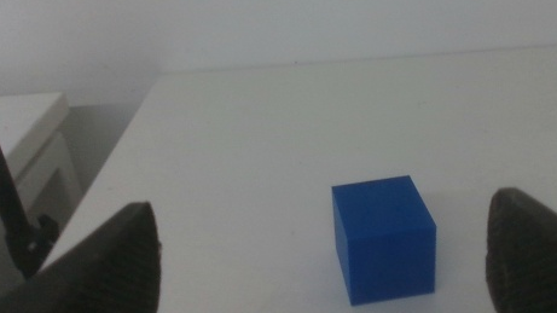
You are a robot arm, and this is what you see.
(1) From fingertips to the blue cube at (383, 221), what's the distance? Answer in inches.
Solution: 7 in
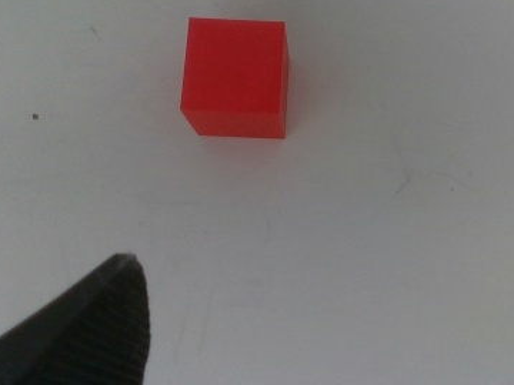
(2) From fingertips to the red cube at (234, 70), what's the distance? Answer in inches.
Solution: 9 in
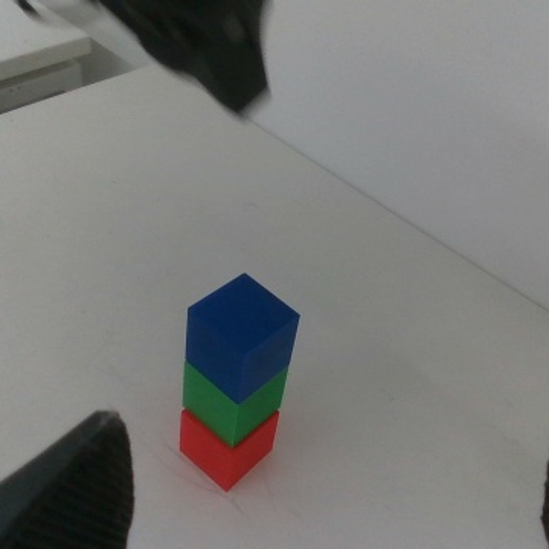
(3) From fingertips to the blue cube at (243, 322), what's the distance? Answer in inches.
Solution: 12 in
